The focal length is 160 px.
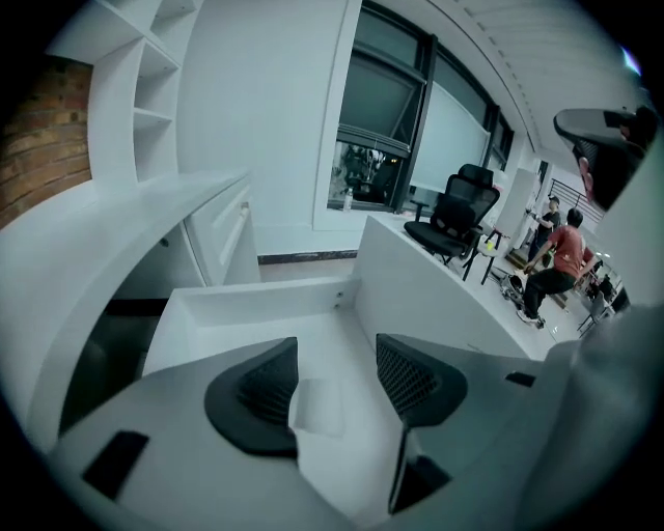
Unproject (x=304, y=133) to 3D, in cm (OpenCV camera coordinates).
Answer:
(-16.8, -76.9, 74.9)

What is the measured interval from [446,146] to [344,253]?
5.775 feet

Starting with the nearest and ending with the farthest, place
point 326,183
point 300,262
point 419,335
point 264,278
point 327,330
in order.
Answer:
1. point 419,335
2. point 327,330
3. point 326,183
4. point 264,278
5. point 300,262

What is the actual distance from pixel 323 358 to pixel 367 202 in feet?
5.228

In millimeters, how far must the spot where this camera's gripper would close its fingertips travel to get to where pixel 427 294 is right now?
94

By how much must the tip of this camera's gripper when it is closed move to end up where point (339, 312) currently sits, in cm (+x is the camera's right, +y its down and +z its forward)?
(0.4, 3.7, 17.8)

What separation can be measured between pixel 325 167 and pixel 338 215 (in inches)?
17.70

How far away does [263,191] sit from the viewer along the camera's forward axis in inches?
34.25

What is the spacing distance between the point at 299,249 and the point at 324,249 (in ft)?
0.689

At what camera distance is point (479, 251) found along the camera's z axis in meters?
1.136

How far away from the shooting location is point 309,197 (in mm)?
1008

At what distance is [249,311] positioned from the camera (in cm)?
22.1

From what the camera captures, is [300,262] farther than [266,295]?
Yes

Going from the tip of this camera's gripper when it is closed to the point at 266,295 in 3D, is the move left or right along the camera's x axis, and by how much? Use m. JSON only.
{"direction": "left", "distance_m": 0.105}

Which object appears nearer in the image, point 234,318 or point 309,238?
point 234,318

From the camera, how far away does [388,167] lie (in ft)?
4.540

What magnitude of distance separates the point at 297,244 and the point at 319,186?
1.505ft

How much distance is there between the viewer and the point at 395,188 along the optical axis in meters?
1.518

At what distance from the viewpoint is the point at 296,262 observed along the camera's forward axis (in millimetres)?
1286

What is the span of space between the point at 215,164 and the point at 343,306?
3.288 ft

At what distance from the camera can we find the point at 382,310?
0.213m

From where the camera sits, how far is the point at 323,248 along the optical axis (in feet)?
4.249

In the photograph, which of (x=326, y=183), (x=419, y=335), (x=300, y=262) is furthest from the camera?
(x=300, y=262)

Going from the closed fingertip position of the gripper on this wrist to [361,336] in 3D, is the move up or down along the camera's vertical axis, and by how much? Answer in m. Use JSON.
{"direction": "down", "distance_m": 0.071}

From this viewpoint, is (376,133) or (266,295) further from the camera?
(376,133)

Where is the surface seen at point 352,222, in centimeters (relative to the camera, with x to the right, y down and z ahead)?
(15.7, -35.5, 128.0)

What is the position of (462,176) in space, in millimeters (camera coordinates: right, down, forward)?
(1161, -797, 1069)
